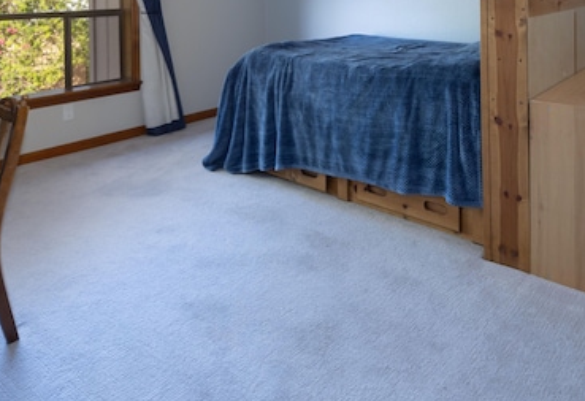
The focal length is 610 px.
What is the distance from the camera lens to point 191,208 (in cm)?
337

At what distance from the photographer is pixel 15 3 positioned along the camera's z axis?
4.31 meters

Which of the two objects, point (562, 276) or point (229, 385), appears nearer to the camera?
point (229, 385)

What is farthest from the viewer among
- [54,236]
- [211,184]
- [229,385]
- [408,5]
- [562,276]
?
[408,5]

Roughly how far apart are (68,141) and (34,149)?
0.84ft

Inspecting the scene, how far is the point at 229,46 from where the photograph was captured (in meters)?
5.51

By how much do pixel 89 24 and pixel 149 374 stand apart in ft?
11.4

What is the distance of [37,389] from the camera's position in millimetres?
1941

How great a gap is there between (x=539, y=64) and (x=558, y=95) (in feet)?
0.50

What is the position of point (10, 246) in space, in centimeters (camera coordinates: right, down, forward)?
(-126, 20, 299)

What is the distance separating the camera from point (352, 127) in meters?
3.13

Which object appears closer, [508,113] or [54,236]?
[508,113]

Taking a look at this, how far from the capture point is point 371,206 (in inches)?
128

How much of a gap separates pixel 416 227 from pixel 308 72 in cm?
107

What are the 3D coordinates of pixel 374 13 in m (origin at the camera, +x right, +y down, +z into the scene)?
(0.65, -1.49, 4.74)

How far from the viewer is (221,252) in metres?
2.80

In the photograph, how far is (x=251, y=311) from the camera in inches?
90.2

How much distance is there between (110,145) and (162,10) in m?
1.15

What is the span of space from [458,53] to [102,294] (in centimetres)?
223

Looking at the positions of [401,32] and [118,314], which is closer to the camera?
[118,314]

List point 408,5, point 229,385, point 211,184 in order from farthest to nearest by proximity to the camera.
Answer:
1. point 408,5
2. point 211,184
3. point 229,385

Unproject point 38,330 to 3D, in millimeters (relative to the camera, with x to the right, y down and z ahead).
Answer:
(-854, 436, 2263)

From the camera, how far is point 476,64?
8.80 feet
